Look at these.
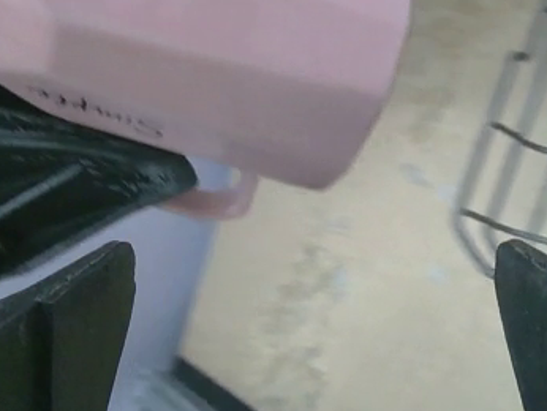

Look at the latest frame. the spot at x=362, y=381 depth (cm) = 52.8
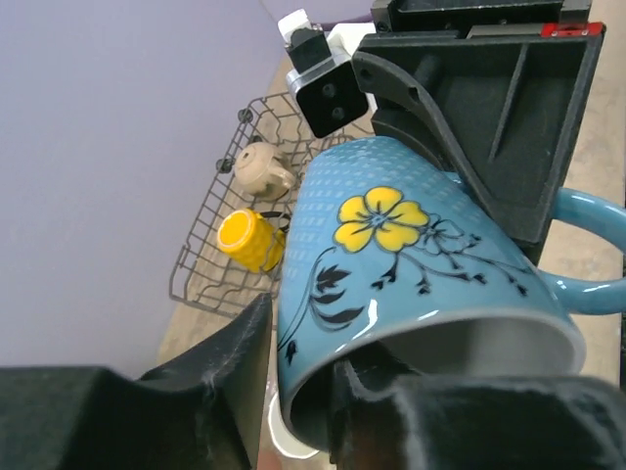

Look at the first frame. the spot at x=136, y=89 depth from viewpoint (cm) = 15.3
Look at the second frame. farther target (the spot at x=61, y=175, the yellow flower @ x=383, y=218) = spot at x=61, y=175
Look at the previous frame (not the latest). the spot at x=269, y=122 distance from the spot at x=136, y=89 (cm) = 3.3
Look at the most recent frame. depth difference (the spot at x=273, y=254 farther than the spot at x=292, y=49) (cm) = 42.2
